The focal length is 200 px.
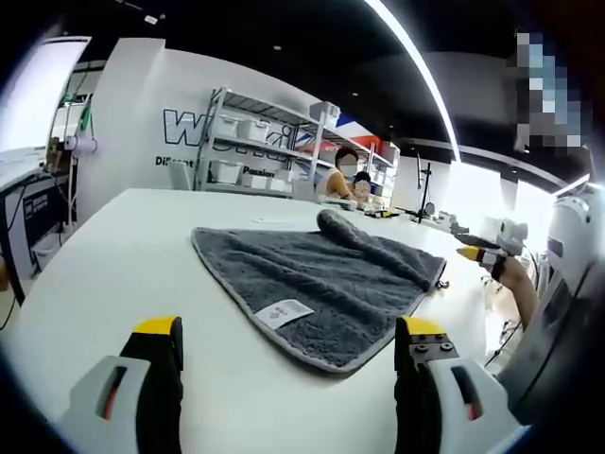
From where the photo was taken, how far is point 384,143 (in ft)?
15.695

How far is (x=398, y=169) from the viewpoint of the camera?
5.396 metres

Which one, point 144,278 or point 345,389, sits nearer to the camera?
point 345,389

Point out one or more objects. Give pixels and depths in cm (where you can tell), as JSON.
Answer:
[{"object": "white table", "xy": [113, 265]}, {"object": "small white label", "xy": [284, 312], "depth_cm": 17.3}, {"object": "grey terry towel", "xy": [321, 284], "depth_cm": 22.4}]

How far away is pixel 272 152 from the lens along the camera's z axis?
9.611ft

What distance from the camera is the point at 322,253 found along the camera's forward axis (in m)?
0.364

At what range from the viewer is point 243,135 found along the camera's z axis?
2047mm

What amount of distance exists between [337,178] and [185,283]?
1732mm

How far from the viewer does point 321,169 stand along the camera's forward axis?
3481mm

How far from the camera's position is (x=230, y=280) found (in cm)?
21.3

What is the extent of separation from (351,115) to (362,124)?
0.457 m

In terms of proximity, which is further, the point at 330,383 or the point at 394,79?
the point at 394,79

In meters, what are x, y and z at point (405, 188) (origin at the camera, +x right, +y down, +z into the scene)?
(3.205, -1.177, 5.233)

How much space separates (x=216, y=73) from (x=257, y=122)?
117.0 cm

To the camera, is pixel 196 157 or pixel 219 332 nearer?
pixel 219 332

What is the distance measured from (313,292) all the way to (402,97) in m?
4.089

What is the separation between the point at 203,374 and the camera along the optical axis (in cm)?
9.6

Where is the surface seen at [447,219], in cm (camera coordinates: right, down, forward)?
(280.1, -15.7, 294.0)
